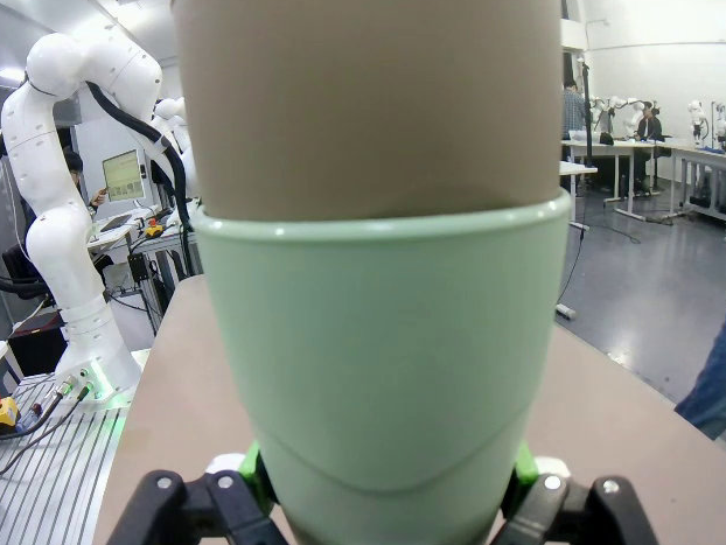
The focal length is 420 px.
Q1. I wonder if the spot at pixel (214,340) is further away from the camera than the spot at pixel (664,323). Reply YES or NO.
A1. NO

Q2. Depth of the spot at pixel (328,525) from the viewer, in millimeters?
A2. 87 millimetres

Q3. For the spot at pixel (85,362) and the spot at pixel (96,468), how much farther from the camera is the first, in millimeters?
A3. 154 millimetres

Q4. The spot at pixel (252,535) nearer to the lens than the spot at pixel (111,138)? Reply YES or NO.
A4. YES

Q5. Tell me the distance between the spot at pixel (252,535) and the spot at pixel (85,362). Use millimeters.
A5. 843 millimetres

